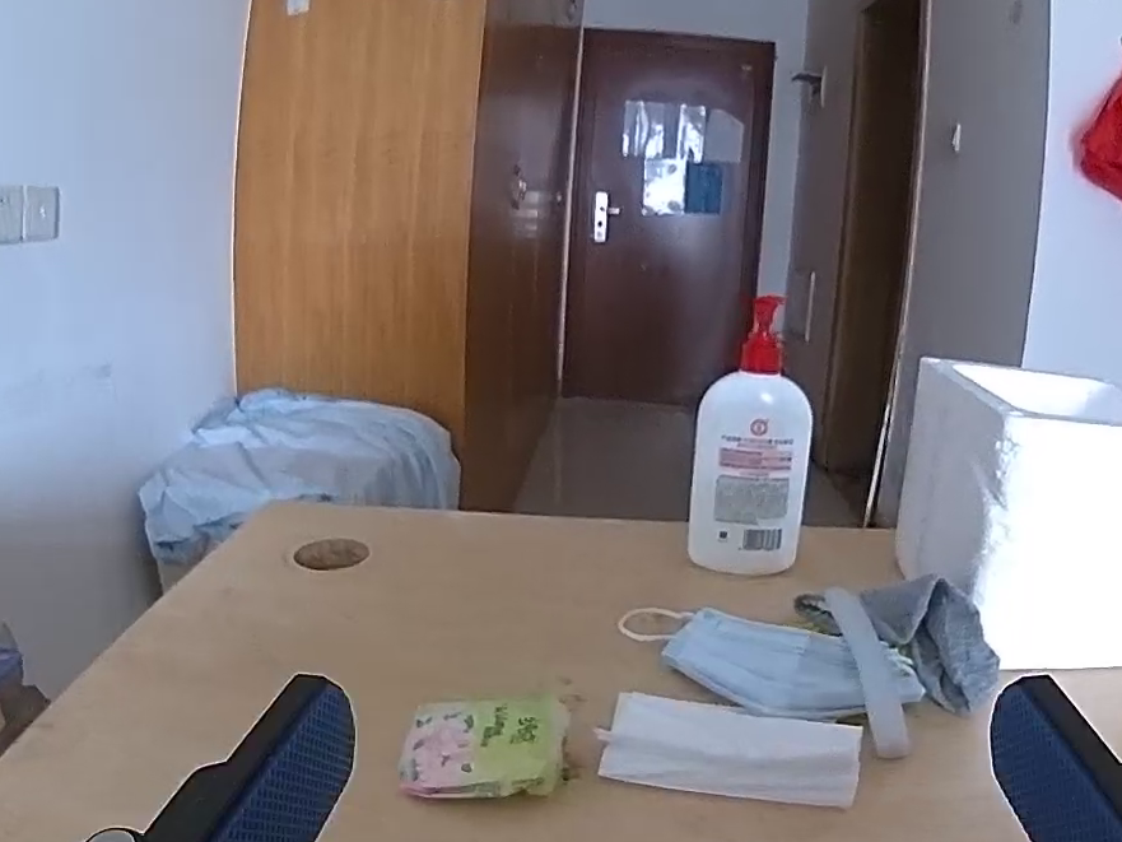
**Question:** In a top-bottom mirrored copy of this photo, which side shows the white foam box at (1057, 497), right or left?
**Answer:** right

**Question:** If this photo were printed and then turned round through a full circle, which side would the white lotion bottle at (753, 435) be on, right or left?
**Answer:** right

